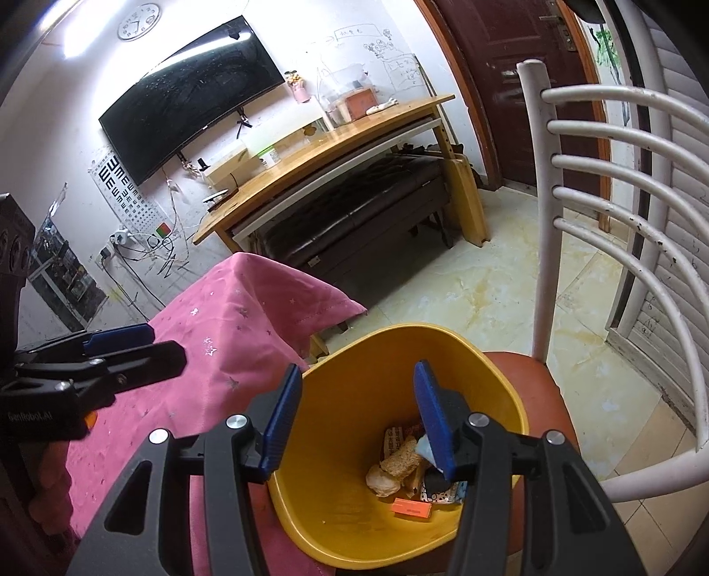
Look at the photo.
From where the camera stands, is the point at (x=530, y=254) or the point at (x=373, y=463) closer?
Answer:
point at (x=373, y=463)
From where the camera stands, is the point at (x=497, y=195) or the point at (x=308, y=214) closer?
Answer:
point at (x=308, y=214)
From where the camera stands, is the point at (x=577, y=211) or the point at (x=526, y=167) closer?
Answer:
point at (x=577, y=211)
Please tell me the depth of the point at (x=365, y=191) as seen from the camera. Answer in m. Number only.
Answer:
1.068
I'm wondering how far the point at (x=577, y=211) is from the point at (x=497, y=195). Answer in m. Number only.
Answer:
0.559
